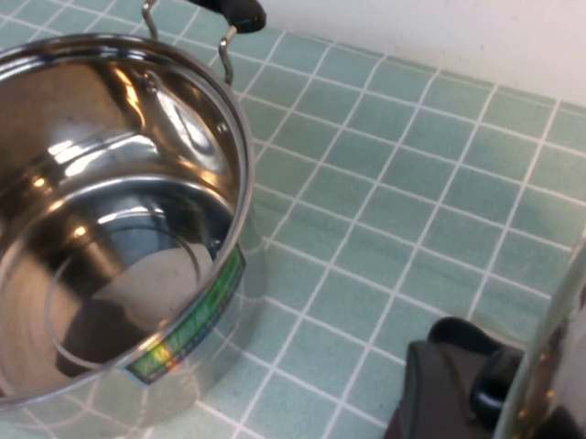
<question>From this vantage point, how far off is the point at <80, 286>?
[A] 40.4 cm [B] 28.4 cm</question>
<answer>A</answer>
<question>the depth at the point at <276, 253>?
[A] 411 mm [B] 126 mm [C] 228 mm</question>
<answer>A</answer>
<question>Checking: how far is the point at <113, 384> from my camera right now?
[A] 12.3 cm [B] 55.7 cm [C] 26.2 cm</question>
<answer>C</answer>
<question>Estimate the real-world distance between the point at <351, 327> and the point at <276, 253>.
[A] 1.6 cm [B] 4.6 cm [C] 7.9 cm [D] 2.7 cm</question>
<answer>C</answer>
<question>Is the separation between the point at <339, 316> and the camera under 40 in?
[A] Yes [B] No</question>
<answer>A</answer>
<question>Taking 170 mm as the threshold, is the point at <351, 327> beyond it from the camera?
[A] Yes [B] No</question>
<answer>A</answer>
